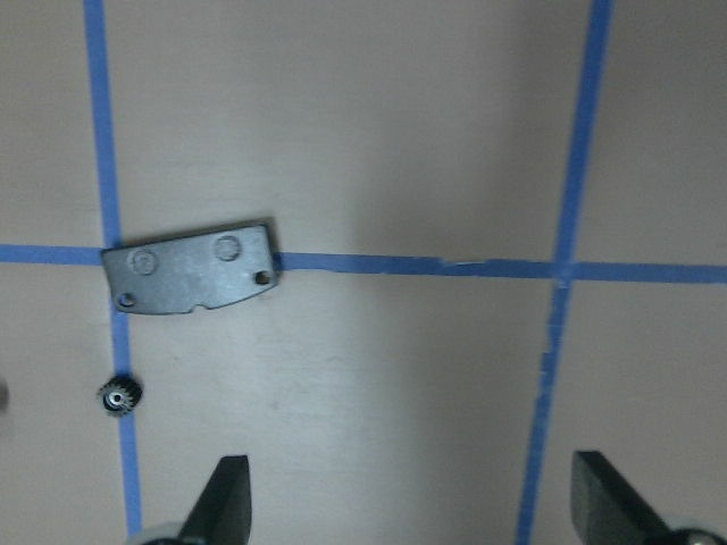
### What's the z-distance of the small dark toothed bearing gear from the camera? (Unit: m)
0.297 meters.

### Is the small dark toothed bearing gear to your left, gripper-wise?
Yes.

